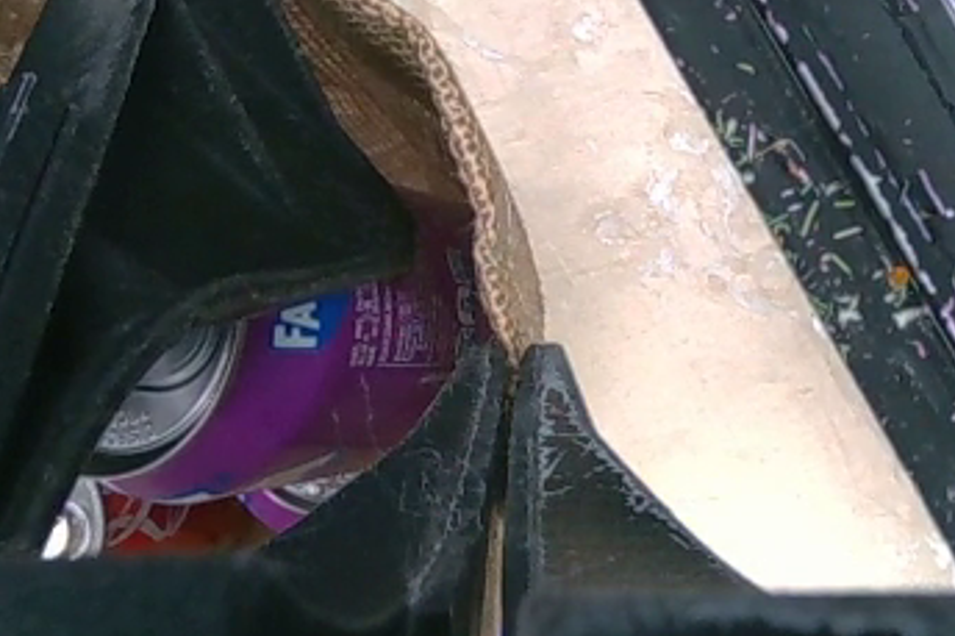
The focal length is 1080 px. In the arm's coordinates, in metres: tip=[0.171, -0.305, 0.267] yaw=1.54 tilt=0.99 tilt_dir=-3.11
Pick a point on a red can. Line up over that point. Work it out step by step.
Red can: pixel (140, 529)
Going straight down, the gripper lands at: (616, 368)
Error right in the image ≈ -0.128 m
Error up in the image ≈ -0.044 m
Image right, in the arm's axes = (cos(yaw), sin(yaw)) = (cos(1.54), sin(1.54)) = (0.031, 1.000)
Image up, in the arm's axes = (-sin(yaw), cos(yaw)) = (-1.000, 0.031)
Move = error right · image right + error up · image up = -0.128 · (0.031, 1.000) + (-0.044) · (-1.000, 0.031) = (0.040, -0.129) m
Target = tip + move = (0.171, -0.305) + (0.040, -0.129) = (0.211, -0.434) m
Length of the move = √(0.040² + (-0.129)²) = 0.135 m
Lined up to begin with (within 0.02 m)? 0.135 ≥ 0.02, so no
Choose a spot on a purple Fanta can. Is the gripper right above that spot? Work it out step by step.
Purple Fanta can: pixel (301, 392)
Going straight down, the gripper lands at: (616, 368)
Error right in the image ≈ -0.042 m
Error up in the image ≈ -0.003 m
Image right, in the arm's axes = (cos(yaw), sin(yaw)) = (cos(1.54), sin(1.54)) = (0.031, 1.000)
Image up, in the arm's axes = (-sin(yaw), cos(yaw)) = (-1.000, 0.031)
Move = error right · image right + error up · image up = -0.042 · (0.031, 1.000) + (-0.003) · (-1.000, 0.031) = (0.002, -0.042) m
Target = tip + move = (0.171, -0.305) + (0.002, -0.042) = (0.173, -0.347) m
Length of the move = √(0.002² + (-0.042)²) = 0.042 m
Lined up (within 0.02 m)? 0.042 ≥ 0.02, so no
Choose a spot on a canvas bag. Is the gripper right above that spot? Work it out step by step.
Canvas bag: pixel (387, 79)
Going straight down, the gripper lands at: (616, 368)
Error right in the image ≈ -0.024 m
Error up in the image ≈ 0.047 m
Image right, in the arm's axes = (cos(yaw), sin(yaw)) = (cos(1.54), sin(1.54)) = (0.031, 1.000)
Image up, in the arm's axes = (-sin(yaw), cos(yaw)) = (-1.000, 0.031)
Move = error right · image right + error up · image up = -0.024 · (0.031, 1.000) + 0.047 · (-1.000, 0.031) = (-0.048, -0.023) m
Target = tip + move = (0.171, -0.305) + (-0.048, -0.023) = (0.123, -0.328) m
Length of the move = √((-0.048)² + (-0.023)²) = 0.053 m
Lined up (within 0.02 m)? 0.053 ≥ 0.02, so no
